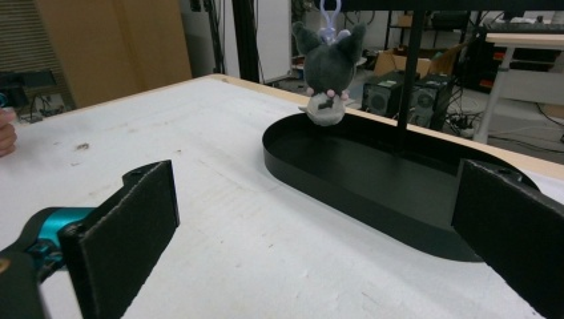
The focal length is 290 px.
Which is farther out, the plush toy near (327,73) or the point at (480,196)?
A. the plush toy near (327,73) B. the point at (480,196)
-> A.
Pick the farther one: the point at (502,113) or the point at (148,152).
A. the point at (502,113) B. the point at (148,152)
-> A.
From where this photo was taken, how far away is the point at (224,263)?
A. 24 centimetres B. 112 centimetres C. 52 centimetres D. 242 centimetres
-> A.
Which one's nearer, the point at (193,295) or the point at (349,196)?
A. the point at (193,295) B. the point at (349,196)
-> A.
